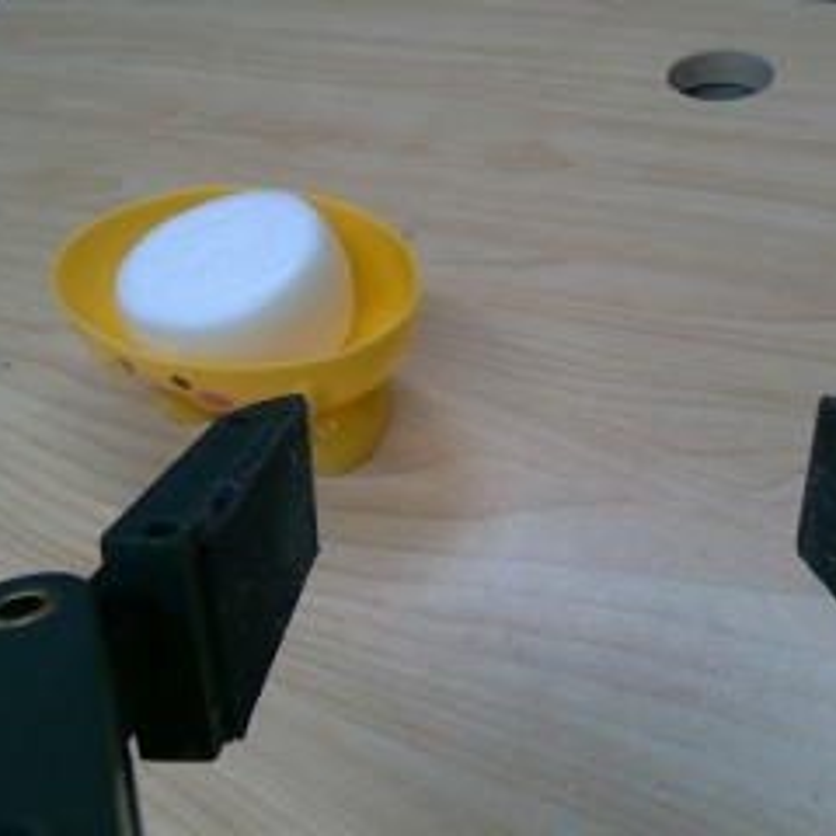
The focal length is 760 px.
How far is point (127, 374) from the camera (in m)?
0.22
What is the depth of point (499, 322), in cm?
27.3
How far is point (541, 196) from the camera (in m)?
0.32
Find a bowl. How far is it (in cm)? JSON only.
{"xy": [238, 357], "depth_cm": 20.3}
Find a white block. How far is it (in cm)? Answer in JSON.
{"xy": [238, 273], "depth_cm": 20.8}
